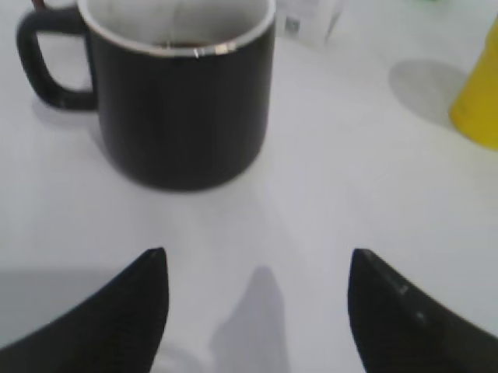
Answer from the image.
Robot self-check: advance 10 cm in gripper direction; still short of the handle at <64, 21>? No
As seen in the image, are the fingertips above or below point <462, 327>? The fingertips appear above point <462, 327> in the image.
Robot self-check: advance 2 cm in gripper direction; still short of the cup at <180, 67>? Yes
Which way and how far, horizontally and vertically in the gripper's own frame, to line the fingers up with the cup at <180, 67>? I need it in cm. To center the cup at <180, 67> on the tool axis, the gripper moves 2.8 cm to the left and 5.8 cm up.
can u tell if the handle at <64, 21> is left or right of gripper I'm going with left.
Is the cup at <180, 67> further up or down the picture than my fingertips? In the picture, the cup at <180, 67> appears further up.
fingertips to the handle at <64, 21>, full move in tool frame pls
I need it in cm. You'd move 8.1 cm to the left, 7.4 cm up and 7.3 cm forward.
